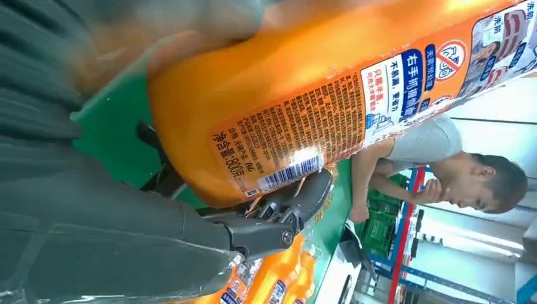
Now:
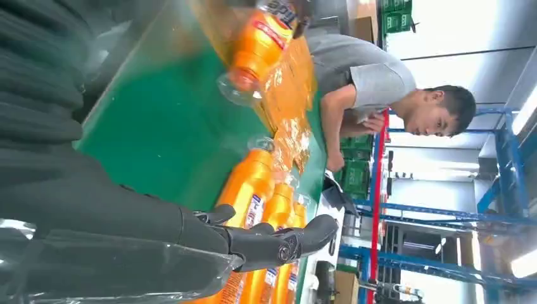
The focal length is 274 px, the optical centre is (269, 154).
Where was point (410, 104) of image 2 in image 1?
[452, 170]
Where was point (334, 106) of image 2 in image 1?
[368, 153]
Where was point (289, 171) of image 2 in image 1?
hidden
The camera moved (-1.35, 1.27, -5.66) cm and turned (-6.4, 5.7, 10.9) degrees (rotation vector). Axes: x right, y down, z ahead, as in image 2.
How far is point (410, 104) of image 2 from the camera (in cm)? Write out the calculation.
In image 1: (452, 170)
Lens distortion: small
With the camera's turn undone = (452, 170) rotated by (6.4, -5.7, -10.9) degrees = (413, 109)
Parallax in y = 109 - 104 = 5 px, too small to triangulate
Depth by eye ~ 92.4 cm
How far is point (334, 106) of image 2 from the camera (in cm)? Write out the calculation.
In image 1: (368, 153)
Lens distortion: small
With the camera's turn undone = (368, 153) rotated by (6.4, -5.7, -10.9) degrees = (334, 107)
Parallax in y = 107 - 106 = 1 px, too small to triangulate
Depth by eye ~ 88.2 cm
